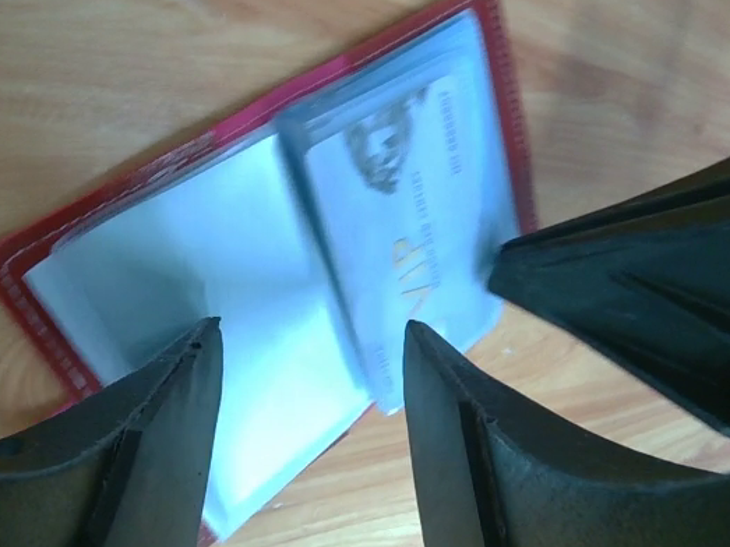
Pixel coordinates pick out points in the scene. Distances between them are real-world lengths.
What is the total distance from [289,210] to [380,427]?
0.090 m

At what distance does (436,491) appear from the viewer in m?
0.106

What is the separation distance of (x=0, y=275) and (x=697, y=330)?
0.175 meters

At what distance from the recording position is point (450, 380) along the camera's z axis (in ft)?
0.344

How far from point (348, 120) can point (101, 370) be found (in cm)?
8.5

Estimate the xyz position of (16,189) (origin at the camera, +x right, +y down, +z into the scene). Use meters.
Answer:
(-0.073, -0.018, 0.120)

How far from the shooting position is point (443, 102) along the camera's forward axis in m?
0.169

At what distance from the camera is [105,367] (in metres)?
0.139

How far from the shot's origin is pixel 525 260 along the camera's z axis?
183 mm

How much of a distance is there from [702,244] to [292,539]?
148mm

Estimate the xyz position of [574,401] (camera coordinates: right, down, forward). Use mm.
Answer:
(94, 58, 282)

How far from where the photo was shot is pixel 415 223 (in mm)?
174

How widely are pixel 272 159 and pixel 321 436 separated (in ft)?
0.275

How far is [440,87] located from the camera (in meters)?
0.167

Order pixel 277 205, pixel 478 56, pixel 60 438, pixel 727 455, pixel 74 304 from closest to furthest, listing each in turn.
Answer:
1. pixel 60 438
2. pixel 74 304
3. pixel 277 205
4. pixel 478 56
5. pixel 727 455

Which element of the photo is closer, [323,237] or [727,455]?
[323,237]

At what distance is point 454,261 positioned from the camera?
0.189m

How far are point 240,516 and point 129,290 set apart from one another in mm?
75

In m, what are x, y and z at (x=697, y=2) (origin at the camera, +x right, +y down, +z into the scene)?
(0.139, -0.115, 0.261)

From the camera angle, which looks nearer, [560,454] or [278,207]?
[560,454]

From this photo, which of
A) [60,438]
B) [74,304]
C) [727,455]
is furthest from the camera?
[727,455]

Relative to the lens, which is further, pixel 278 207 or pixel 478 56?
pixel 478 56

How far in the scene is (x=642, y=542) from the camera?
4.9cm
